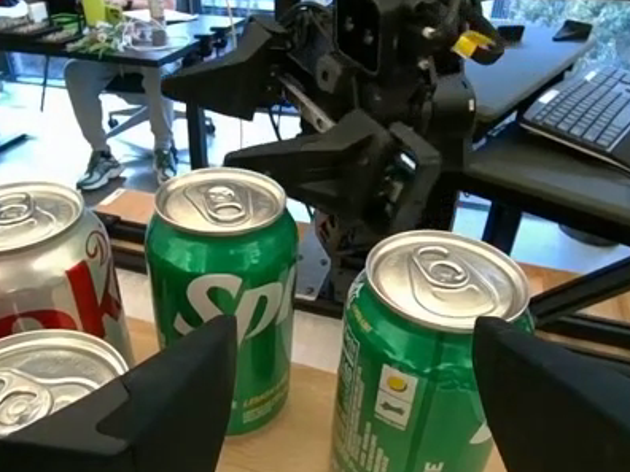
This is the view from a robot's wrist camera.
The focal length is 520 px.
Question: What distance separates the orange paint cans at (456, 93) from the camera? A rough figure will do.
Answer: not in the image

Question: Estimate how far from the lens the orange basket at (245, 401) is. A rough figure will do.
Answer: no orange basket in this image

